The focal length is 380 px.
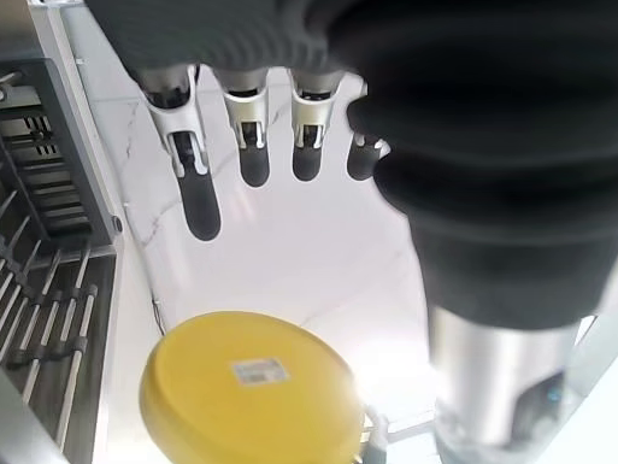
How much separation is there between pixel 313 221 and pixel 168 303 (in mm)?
352

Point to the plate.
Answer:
(249, 405)

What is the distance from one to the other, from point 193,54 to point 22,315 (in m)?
0.414

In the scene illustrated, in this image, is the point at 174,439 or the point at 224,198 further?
the point at 224,198

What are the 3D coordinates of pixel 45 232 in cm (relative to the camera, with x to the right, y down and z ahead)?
(-32.0, 0.1, 45.2)

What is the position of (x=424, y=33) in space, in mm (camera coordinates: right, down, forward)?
(15, -26, 52)

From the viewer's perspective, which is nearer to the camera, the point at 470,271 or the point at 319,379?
the point at 470,271

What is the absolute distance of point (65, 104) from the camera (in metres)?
0.403

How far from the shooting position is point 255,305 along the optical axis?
0.863 metres

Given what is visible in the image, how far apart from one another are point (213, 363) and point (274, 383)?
5.5 centimetres

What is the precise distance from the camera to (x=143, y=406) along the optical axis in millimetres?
271

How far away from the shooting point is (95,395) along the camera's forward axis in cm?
32.0

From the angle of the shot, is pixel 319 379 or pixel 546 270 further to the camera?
pixel 319 379

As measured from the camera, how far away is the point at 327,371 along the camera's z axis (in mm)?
347

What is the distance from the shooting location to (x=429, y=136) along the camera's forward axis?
5.7cm

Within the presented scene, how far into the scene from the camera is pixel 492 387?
73mm

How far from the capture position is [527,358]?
0.068 metres

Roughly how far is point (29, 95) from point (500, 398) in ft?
1.586
